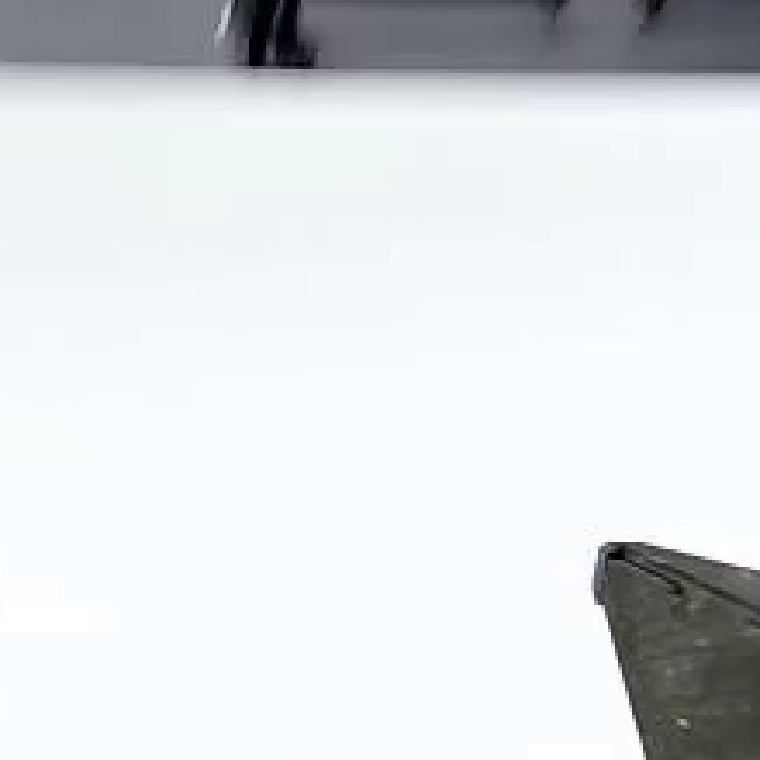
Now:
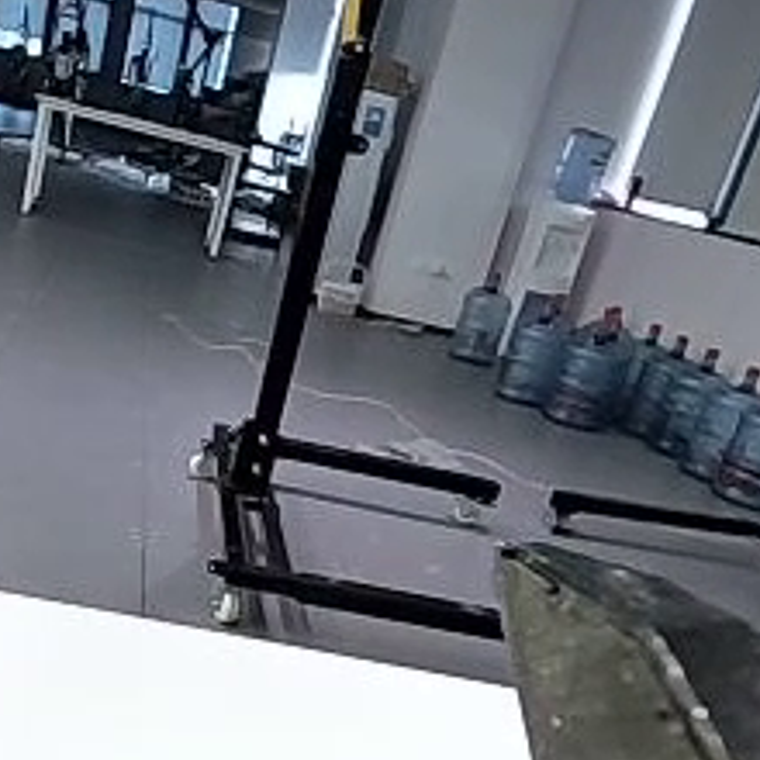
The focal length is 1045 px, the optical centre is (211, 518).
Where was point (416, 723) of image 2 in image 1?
[109, 122]
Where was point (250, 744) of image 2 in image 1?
out of view
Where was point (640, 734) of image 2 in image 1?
on the gripper
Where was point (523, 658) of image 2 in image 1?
on the gripper
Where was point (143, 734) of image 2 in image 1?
out of view
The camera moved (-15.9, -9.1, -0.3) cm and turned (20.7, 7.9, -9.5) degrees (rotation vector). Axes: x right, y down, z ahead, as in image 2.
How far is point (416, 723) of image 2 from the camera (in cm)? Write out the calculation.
Same point in image 1: (109, 122)
Lens distortion: small
Corrected for the turn = (109, 122) rotated by (-20.7, -7.9, 9.5) degrees = (6, 490)
Disparity in x = 6 - 416 = -410 px
Pixels from centre = 6 - 211 = -205 px
Depth = (focal length * move right - pixels from centre * move ahead) / disparity = (1045 * (-15.9) - (-205) * (-0.3)) / (-410) = (-16615.5 - 61.5) / (-410) = -16677 / (-410) = 40.7 cm
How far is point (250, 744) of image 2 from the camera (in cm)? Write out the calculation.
Same point in image 1: out of view, so can't triangulate
Estimated depth ~ 37.0 cm
